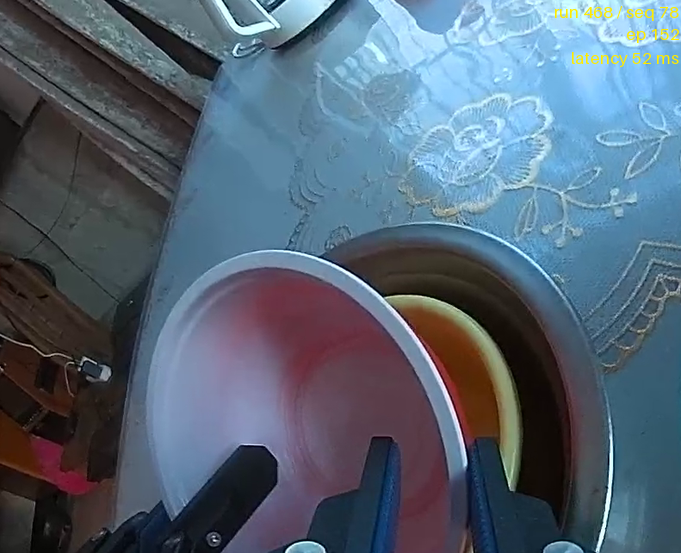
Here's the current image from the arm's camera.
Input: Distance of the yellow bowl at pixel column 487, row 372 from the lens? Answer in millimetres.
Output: roughly 141 mm
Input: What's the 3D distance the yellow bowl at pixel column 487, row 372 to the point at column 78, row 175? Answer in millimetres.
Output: roughly 1555 mm
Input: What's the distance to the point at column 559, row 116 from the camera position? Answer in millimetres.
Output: roughly 242 mm
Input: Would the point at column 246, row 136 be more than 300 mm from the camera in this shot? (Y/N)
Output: Y
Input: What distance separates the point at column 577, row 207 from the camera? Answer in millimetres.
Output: roughly 206 mm
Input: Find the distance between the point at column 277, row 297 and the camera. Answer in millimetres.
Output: roughly 166 mm
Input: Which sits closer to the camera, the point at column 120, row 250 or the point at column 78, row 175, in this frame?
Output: the point at column 78, row 175
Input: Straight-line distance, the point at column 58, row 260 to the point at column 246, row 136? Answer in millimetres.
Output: roughly 1412 mm
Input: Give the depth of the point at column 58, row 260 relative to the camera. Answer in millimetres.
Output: roughly 1638 mm
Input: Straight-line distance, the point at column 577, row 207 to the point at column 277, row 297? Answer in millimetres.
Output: roughly 131 mm
